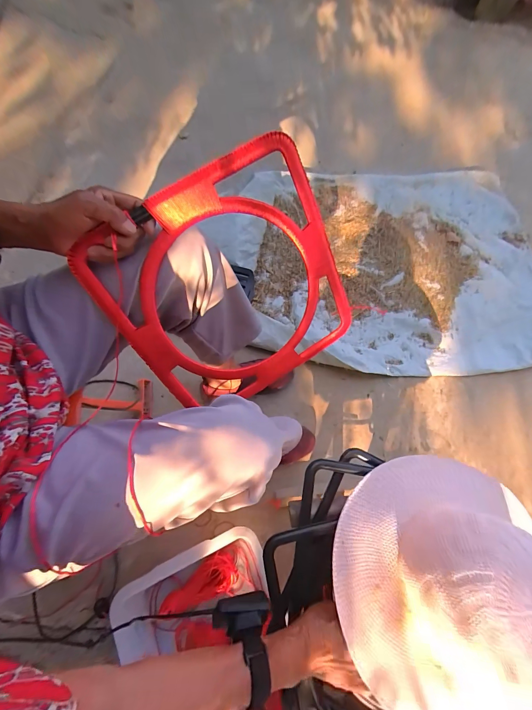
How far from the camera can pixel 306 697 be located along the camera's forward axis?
0.399 metres

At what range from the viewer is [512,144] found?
4.140 ft

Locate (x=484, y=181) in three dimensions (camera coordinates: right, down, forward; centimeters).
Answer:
(77.1, -61.3, 104.1)

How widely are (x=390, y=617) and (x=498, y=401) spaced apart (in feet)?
2.195

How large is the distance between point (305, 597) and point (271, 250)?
0.898 m

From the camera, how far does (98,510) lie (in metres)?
0.289

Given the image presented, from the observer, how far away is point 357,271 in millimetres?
941

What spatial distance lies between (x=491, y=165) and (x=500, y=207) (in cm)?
45.1

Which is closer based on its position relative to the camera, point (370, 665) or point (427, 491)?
point (370, 665)

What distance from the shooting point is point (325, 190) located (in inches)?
43.43

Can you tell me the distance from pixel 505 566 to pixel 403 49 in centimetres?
231.5

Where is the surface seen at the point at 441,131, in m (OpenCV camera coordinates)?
(0.721, -0.915, 1.210)

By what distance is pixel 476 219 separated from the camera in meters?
1.044

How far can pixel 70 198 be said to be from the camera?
33.1cm

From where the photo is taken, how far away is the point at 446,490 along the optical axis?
43.9 centimetres

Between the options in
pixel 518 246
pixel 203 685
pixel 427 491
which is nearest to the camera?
pixel 203 685

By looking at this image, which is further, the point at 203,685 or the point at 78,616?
the point at 78,616

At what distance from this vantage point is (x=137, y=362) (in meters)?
0.809

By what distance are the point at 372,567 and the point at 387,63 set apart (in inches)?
91.44

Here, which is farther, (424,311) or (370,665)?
(424,311)

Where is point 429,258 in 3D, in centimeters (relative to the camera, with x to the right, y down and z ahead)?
(54.2, -31.8, 97.6)

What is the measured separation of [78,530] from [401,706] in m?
0.429

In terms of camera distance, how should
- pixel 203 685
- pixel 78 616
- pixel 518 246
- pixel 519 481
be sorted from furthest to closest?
pixel 518 246 → pixel 519 481 → pixel 78 616 → pixel 203 685
